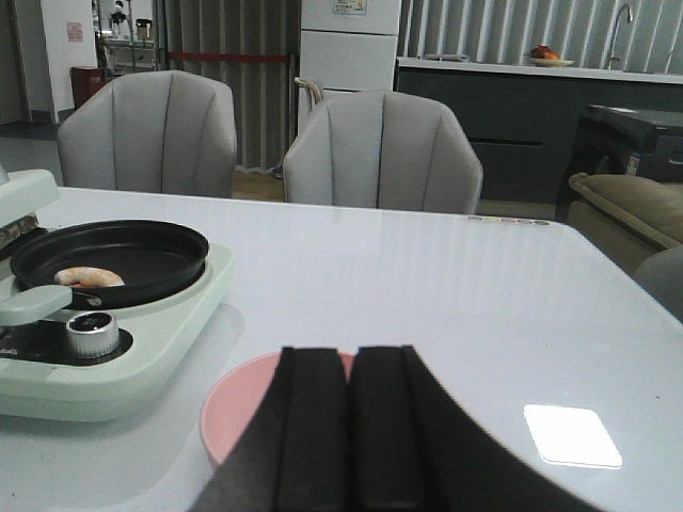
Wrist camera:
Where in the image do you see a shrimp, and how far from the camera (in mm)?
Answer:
column 89, row 277, 456mm
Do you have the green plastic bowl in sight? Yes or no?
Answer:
no
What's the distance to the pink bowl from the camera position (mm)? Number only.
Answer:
343
